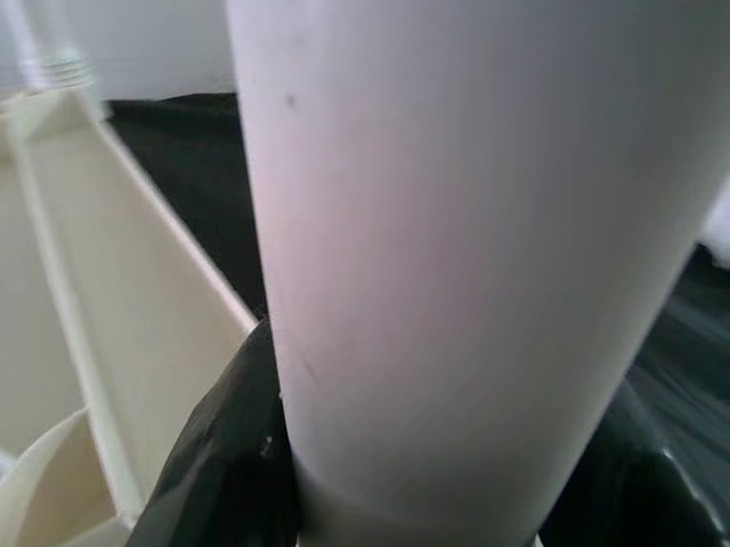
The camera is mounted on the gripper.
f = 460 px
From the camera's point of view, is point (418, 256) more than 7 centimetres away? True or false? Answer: false
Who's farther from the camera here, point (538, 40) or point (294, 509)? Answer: point (294, 509)
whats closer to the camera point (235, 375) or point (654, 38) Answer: point (654, 38)
